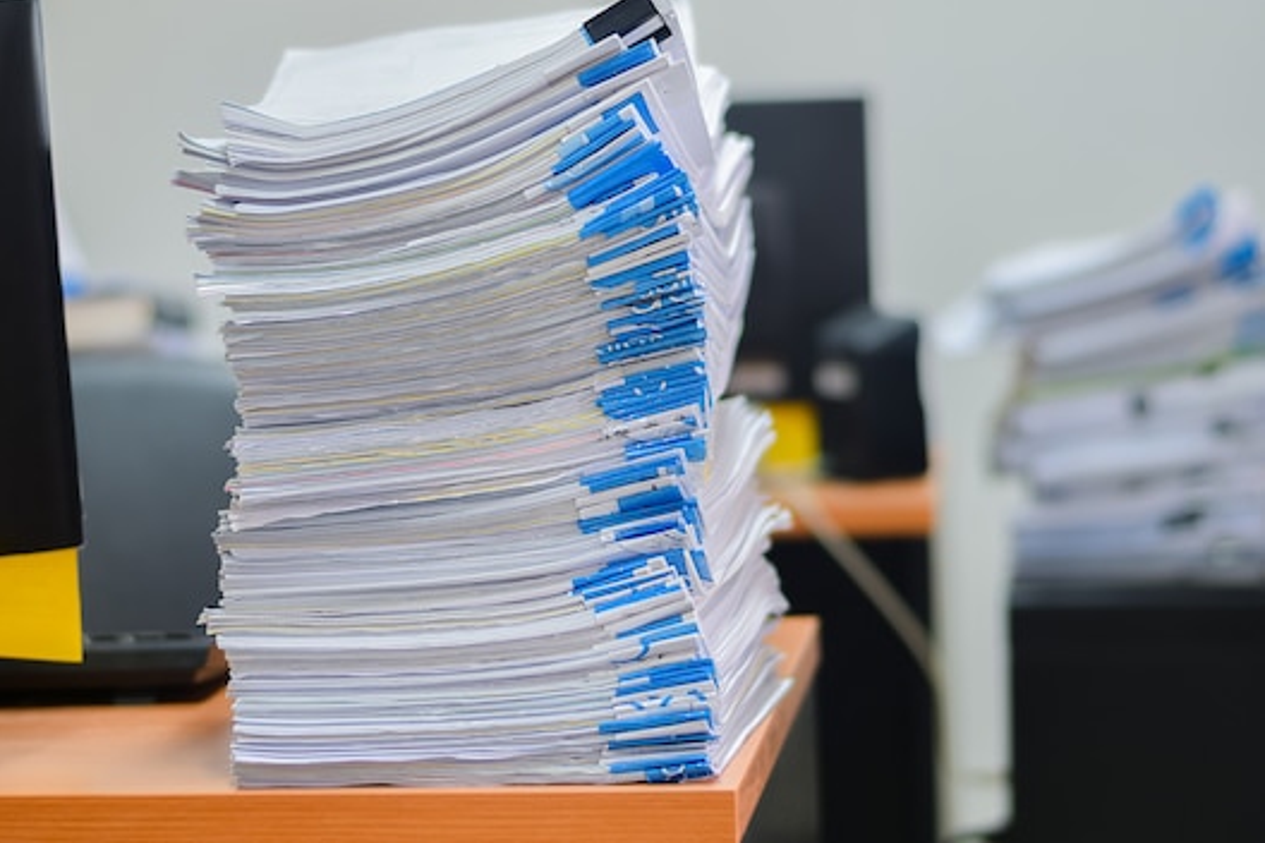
distance from camera to the black computer monitor at (801, 235) (feet): 9.7
distance camera to point (631, 63) (feet): 5.3
which farther point (782, 336) or point (77, 5): point (77, 5)
depth to point (861, 616) (feet): 9.3
distance between the black computer monitor at (801, 235) and point (77, 5) (feet): 4.0
point (631, 63) to point (782, 336) straight line (feet): 4.5
